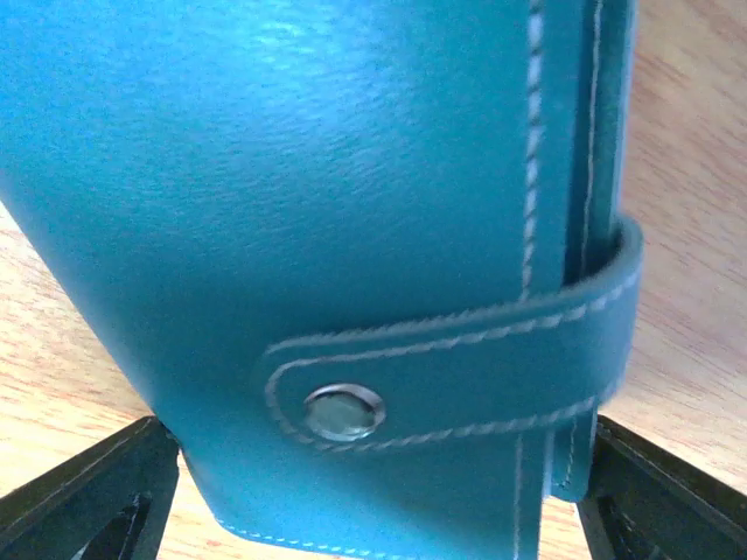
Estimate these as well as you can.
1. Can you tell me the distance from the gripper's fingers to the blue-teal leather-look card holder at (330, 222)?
5.8 cm
